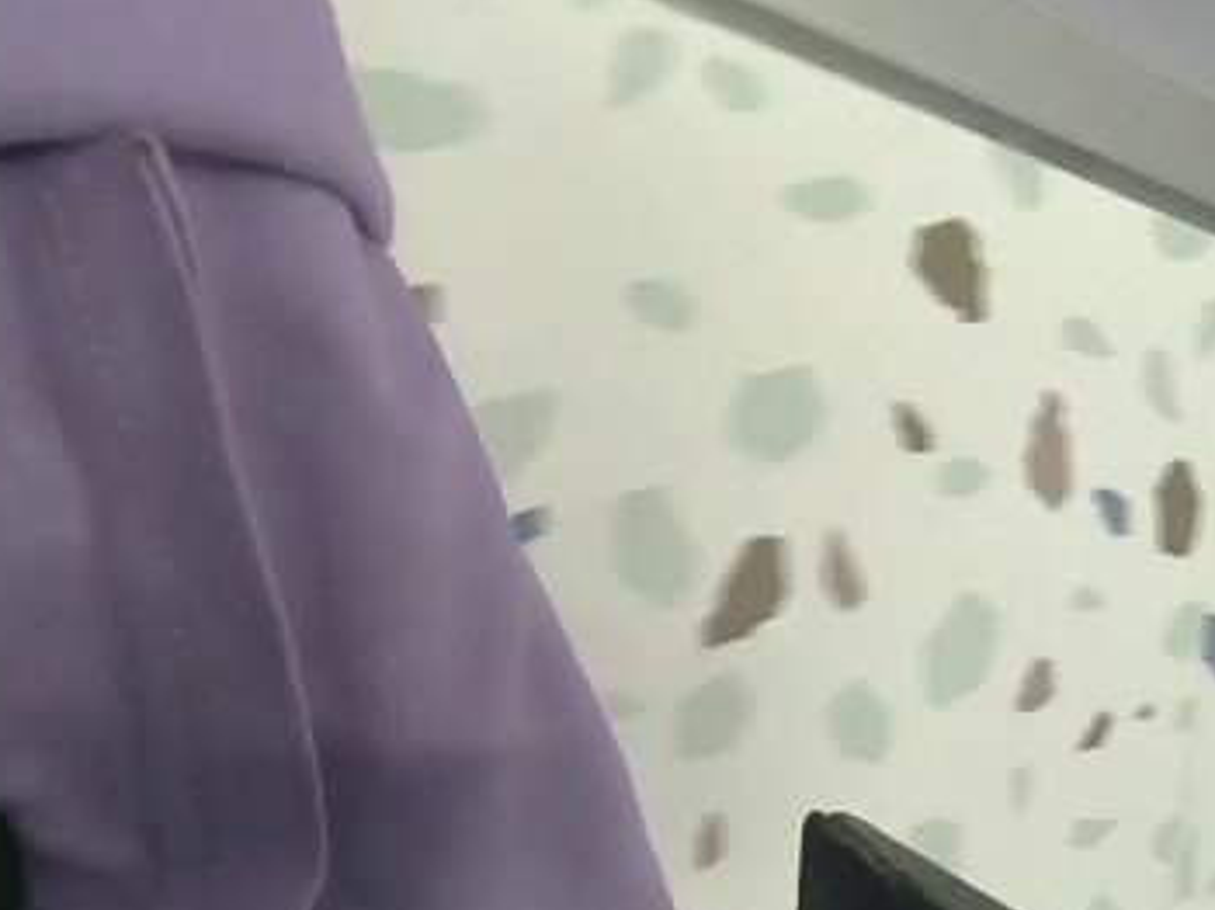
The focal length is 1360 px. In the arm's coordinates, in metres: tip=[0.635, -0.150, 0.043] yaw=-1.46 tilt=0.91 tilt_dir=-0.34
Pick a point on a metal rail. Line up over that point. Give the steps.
Metal rail: pixel (834, 15)
Going straight down, the gripper lands at: (349, 815)
Offset right in the picture ~ 0.086 m
Offset up in the picture ~ 0.114 m
Picture right, in the arm's axes = (cos(yaw), sin(yaw)) = (cos(-1.46), sin(-1.46)) = (0.111, -0.994)
Picture up, in the arm's axes = (-sin(yaw), cos(yaw)) = (0.994, 0.111)
Move = offset right * picture right + offset up * picture up = 0.086 * (0.111, -0.994) + 0.114 * (0.994, 0.111) = (0.123, -0.073) m
Goal = tip + move = (0.635, -0.150) + (0.123, -0.073) = (0.758, -0.223) m
Length of the move = sqrt(0.123**2 + (-0.073)**2) = 0.143 m
Lined up already (within 0.02 m)? 0.143 >= 0.02, so no
